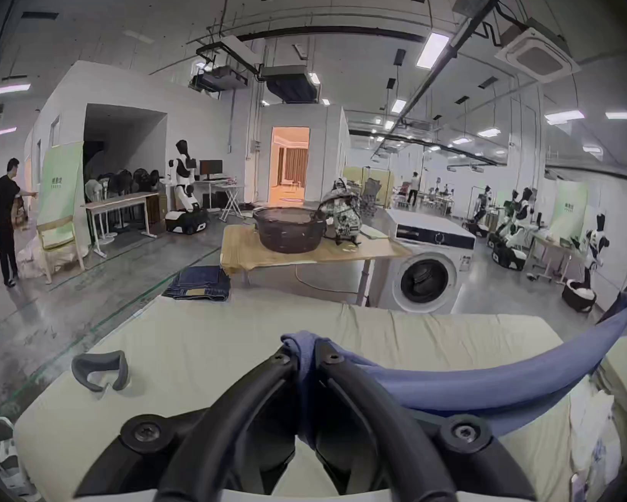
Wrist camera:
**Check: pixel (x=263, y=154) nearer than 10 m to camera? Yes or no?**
yes

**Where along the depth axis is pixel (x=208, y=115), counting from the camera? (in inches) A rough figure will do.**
178 in

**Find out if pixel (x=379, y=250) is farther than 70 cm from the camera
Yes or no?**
yes

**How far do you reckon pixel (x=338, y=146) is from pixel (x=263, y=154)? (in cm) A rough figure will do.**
220 cm

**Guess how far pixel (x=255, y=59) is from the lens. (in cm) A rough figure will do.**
319 cm

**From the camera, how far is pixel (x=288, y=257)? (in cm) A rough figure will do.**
92 cm

